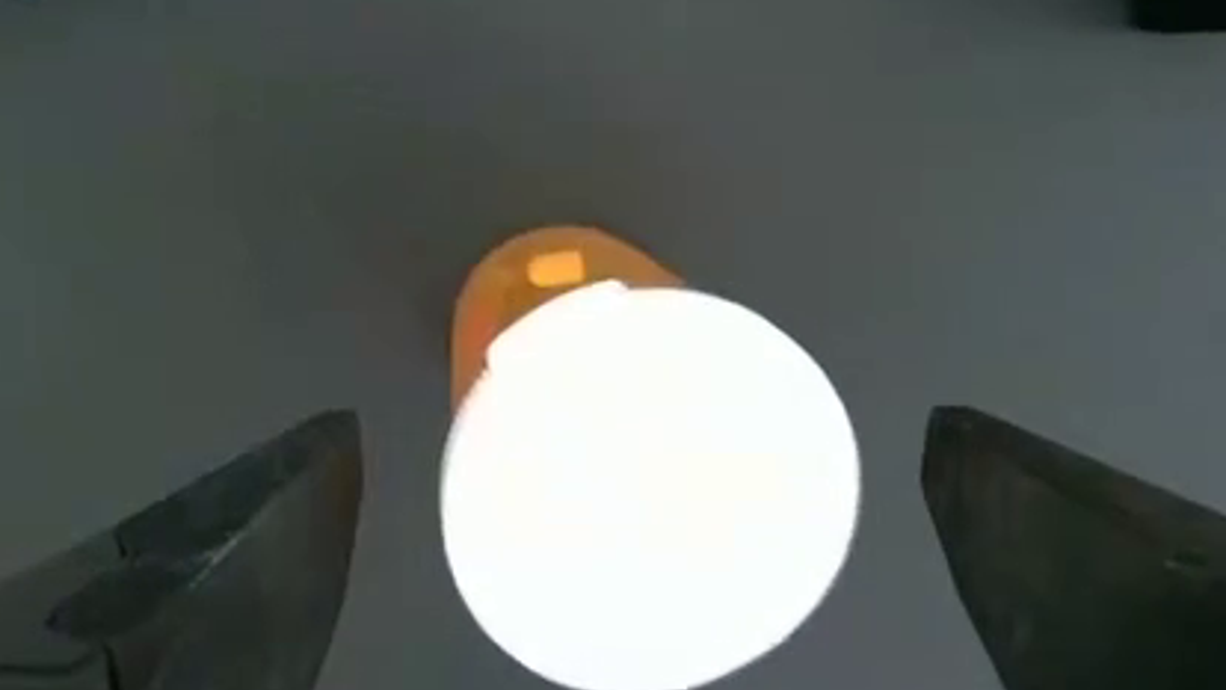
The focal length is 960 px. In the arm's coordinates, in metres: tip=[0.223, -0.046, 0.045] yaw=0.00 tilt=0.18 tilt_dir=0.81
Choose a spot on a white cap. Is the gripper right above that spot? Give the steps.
White cap: pixel (652, 454)
Where the gripper would land: (641, 443)
Gap right in the image: about -0.001 m
Gap up in the image: about 0.004 m
Image right, in the arm's axes = (cos(yaw), sin(yaw)) = (cos(0.00), sin(0.00)) = (1.000, 0.000)
Image up, in the arm's axes = (-sin(yaw), cos(yaw)) = (0.000, 1.000)
Move = gap right * image right + gap up * image up = -0.001 * (1.000, 0.000) + 0.004 * (0.000, 1.000) = (-0.001, 0.004) m
Target = tip + move = (0.223, -0.046) + (-0.001, 0.004) = (0.222, -0.042) m
Length of the move = sqrt((-0.001)^2 + 0.004^2) = 0.004 m
Lined up (within 0.02 m)? 0.004 < 0.02, so yes
